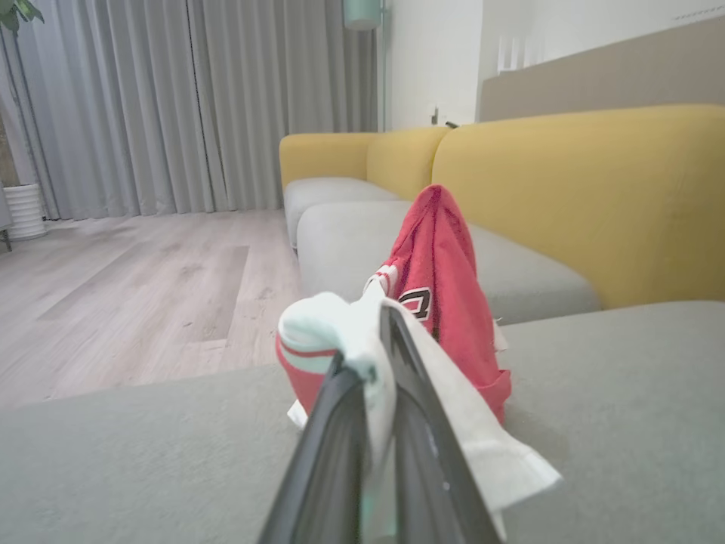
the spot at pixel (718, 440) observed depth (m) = 0.26
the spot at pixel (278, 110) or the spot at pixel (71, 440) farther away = spot at pixel (278, 110)
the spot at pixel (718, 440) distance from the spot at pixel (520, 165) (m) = 0.90
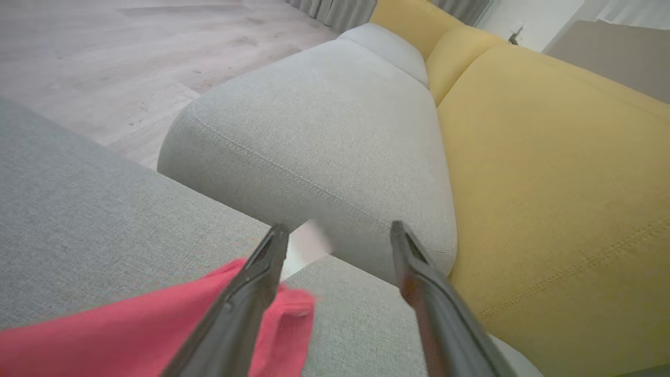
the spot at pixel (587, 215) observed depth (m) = 0.33
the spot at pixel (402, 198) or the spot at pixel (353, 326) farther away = spot at pixel (402, 198)
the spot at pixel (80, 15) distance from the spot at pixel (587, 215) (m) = 1.77
